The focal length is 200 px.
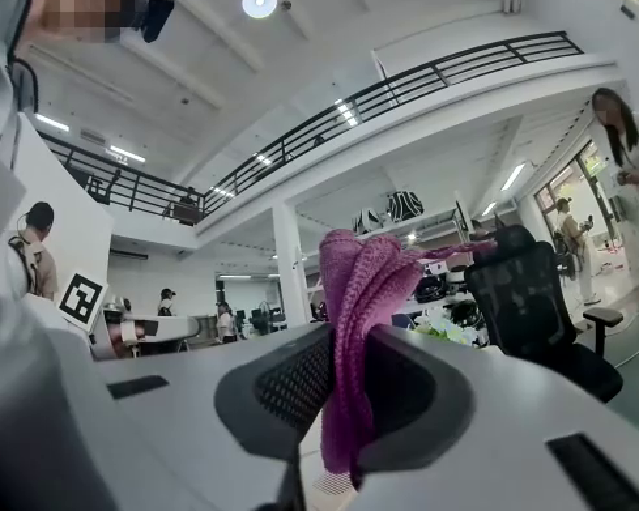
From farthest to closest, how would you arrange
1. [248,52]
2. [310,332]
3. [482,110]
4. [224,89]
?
[224,89] → [248,52] → [482,110] → [310,332]

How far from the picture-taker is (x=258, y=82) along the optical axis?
352.8 cm

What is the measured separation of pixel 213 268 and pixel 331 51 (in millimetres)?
5719

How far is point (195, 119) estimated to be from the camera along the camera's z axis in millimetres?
3955

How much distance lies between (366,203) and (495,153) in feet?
8.356

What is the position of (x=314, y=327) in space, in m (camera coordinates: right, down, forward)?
(-0.003, 0.037, 0.102)

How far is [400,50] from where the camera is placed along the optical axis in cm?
206.3

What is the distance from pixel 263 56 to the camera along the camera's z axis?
320.9cm

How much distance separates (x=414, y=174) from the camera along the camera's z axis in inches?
105.93

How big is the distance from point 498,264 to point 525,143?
3.198 meters

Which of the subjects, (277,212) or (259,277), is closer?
(277,212)

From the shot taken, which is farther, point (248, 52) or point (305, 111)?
point (305, 111)

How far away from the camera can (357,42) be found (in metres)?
2.351

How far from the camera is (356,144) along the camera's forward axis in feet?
6.691

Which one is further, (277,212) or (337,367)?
(277,212)

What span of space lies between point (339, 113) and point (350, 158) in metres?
1.157

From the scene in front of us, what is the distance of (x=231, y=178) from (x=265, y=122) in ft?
7.277

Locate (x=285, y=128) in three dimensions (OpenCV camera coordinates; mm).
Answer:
(-1103, -3654, 5089)

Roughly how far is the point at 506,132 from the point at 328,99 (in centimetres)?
429.1

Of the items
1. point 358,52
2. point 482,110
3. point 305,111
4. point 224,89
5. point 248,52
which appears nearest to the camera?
point 482,110

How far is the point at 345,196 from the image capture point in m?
3.319

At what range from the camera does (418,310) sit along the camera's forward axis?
1768 mm

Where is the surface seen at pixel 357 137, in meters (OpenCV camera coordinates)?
(0.403, -1.330, 1.959)
